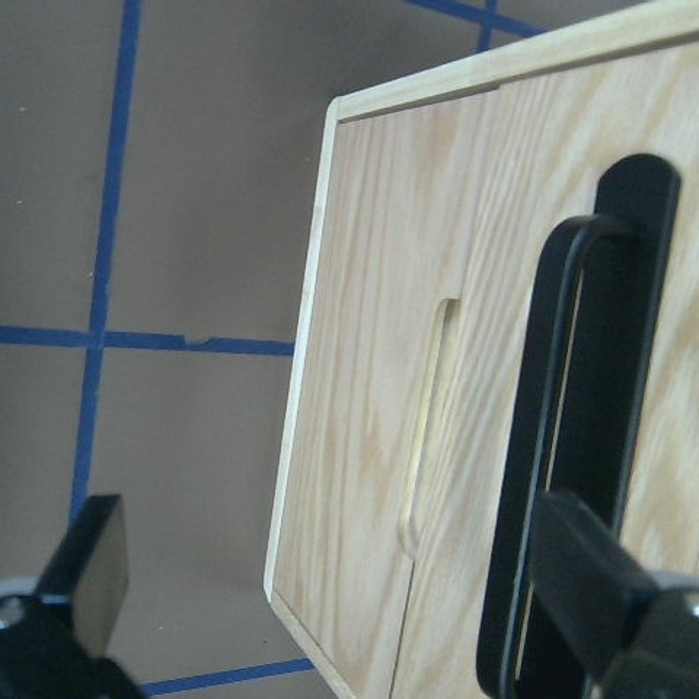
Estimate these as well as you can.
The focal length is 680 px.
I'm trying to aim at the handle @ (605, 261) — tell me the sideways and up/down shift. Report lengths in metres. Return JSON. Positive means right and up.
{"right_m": 0.09, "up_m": 0.05}

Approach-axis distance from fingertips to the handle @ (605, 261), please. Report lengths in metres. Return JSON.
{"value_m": 0.08}

